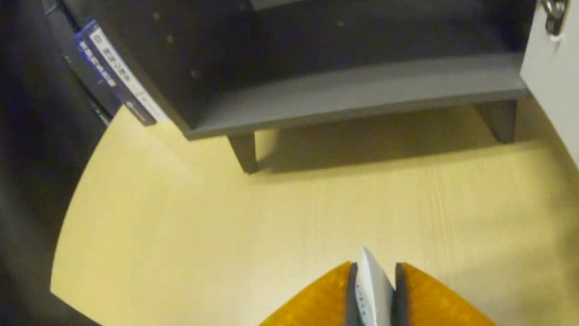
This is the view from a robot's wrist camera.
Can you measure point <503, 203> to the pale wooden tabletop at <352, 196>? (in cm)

roughly 16.3 cm

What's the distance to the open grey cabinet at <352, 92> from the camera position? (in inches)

roughly 11.1 in

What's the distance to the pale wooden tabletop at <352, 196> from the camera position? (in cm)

roughly 33.0 cm

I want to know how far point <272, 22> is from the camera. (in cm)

roughly 42.5 cm

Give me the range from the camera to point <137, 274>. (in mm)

roughly 376 mm

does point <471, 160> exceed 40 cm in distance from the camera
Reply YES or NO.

NO

